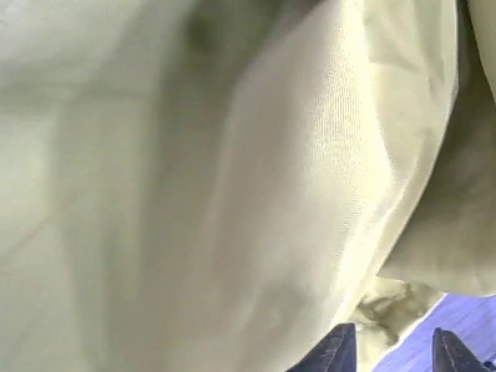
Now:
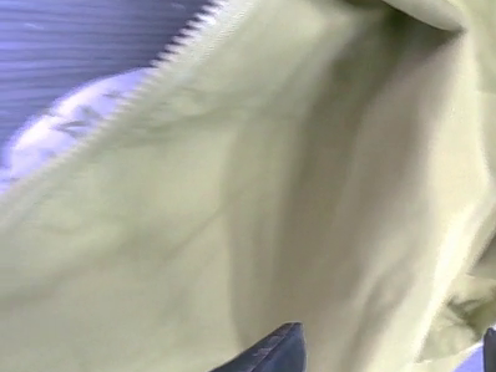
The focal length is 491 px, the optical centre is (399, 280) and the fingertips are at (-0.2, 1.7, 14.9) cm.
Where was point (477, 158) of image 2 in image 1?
[376, 144]
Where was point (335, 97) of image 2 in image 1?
[195, 67]
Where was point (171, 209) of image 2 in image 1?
out of view
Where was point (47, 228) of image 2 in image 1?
out of view
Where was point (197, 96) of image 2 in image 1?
out of view
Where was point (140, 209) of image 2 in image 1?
out of view
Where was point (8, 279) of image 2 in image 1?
out of view
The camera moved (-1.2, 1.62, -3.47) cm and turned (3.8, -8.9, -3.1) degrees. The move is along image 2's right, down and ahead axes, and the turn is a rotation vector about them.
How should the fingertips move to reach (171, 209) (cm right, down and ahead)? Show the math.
In image 1: out of view, so can't triangulate
Depth ≈ 21.0 cm
Right of the camera = (x - centre x) × depth / focal length = (171 - 399) × 21.0 / 491 = -9.8 cm
Down from the camera = (y - centre y) × depth / focal length = (209 - 280) × 21.0 / 491 = -3.0 cm
From the fingertips = (right, down, depth) - fingertips = (-9.8, -3.0, 21.0) - (-0.2, 1.7, 14.9) = (-9.6, -4.7, 6.1) cm
Would closing now pinch that exact spot? no
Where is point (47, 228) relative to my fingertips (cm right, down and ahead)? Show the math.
In image 1: out of view, so can't triangulate
Depth ≈ 17.3 cm
Right of the camera ≈ -12.6 cm
Down from the camera ≈ -1.9 cm
From the fingertips = (right, down, depth) - fingertips = (-12.6, -1.9, 17.3) - (-0.2, 1.7, 14.9) = (-12.4, -3.6, 2.4) cm
Would closing now pinch that exact spot? no
